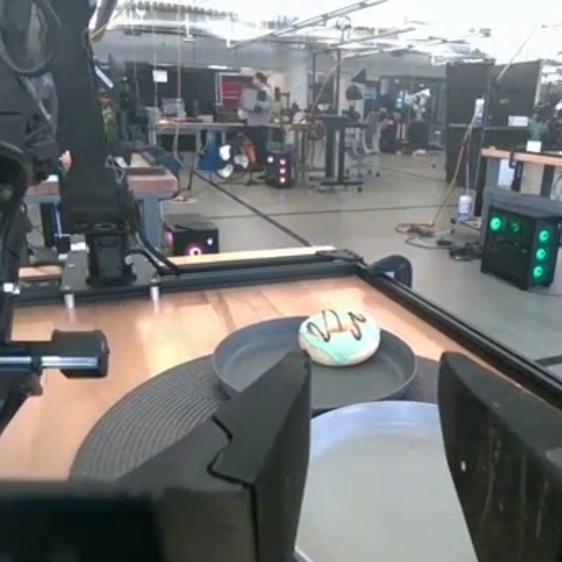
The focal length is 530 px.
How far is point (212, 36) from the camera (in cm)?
465.9
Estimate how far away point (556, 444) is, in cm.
6.7
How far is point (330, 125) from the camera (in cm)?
491.6
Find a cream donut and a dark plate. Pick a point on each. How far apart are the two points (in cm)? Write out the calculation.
Cream donut: pixel (341, 330), depth ≈ 53.7 cm
Dark plate: pixel (377, 379), depth ≈ 50.2 cm
Difference in the image plane ≈ 5.5 cm
Depth difference = 53.7 - 50.2 = 3.5 cm
Total distance = √(difference in the image plane² + depth difference²) = √(5.5² + 3.5²) = 6.5 cm
